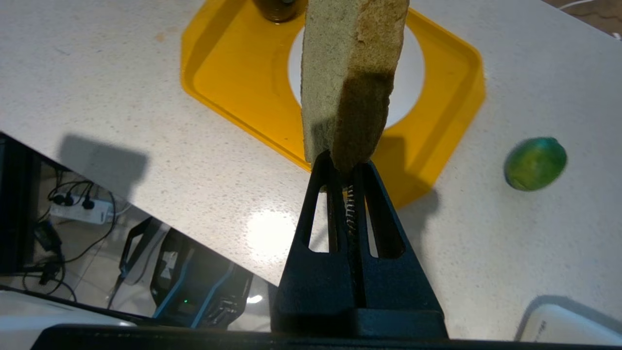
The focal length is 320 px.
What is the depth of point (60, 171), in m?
1.240
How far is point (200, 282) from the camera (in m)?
1.038
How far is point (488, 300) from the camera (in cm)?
46.7
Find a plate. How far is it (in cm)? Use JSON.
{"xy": [411, 82], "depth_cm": 46.6}
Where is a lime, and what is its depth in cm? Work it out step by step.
Location: (536, 163)
Endpoints: (519, 144), (550, 184)
Size in the image = sqrt((550 - 519)**2 + (184 - 144)**2) = 51 px
True size ~ 6.8 cm
Distance from the camera = focal length * true size / size in the image = 320 * 6.8 / 51 = 42.7 cm
